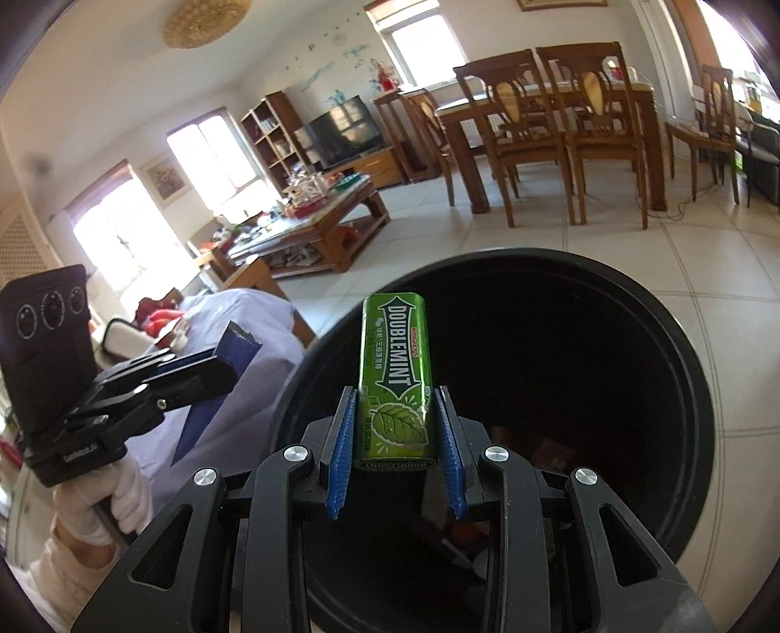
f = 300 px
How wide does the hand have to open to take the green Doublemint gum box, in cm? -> About 2.9 centimeters.
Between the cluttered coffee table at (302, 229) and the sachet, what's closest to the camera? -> The sachet.
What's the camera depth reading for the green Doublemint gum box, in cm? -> About 12.0 centimeters.
